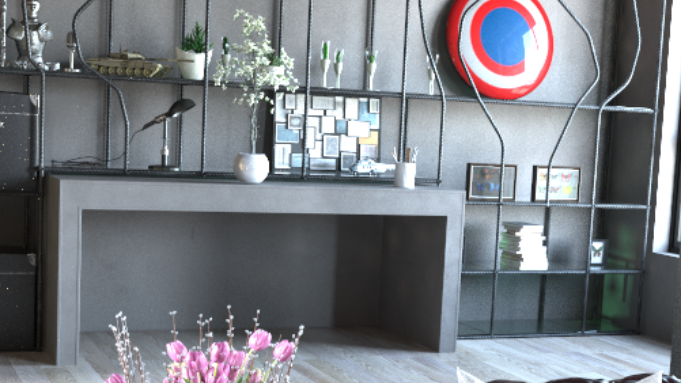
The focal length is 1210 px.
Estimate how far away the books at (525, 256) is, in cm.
727.7
